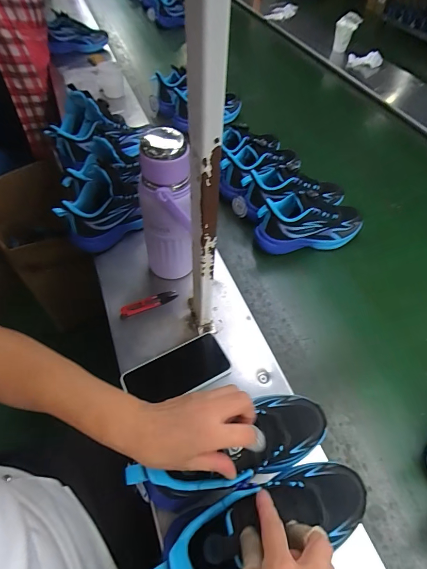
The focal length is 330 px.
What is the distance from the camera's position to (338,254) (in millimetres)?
738

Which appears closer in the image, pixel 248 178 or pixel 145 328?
pixel 145 328

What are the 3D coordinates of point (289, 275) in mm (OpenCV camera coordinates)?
(179, -20, 775)

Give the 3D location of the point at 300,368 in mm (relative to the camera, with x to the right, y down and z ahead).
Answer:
(217, 208, 808)

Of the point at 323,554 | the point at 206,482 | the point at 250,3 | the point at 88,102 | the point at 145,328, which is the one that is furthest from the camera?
the point at 250,3

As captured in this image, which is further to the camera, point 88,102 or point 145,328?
point 88,102

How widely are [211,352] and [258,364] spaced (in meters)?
0.09

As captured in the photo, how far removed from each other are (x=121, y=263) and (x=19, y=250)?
537 millimetres

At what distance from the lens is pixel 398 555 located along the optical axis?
1.334 ft

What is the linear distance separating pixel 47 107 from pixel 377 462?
1470 millimetres

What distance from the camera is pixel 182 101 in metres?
0.94

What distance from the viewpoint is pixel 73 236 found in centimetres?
63.2

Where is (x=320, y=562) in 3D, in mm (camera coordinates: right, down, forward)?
(84, 219, 257)

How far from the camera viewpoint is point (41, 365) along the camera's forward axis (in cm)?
32.7

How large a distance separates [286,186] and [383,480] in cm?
54.2

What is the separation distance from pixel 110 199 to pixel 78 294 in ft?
2.18

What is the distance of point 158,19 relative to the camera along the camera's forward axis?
158.9 centimetres

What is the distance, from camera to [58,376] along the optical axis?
1.074 ft

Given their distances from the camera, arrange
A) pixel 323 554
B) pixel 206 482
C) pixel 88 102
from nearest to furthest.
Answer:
pixel 323 554
pixel 206 482
pixel 88 102

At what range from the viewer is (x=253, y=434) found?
31.8 centimetres

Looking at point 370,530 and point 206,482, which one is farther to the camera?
point 370,530

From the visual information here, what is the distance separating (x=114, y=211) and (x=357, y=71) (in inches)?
48.38

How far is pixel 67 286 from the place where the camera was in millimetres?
1142
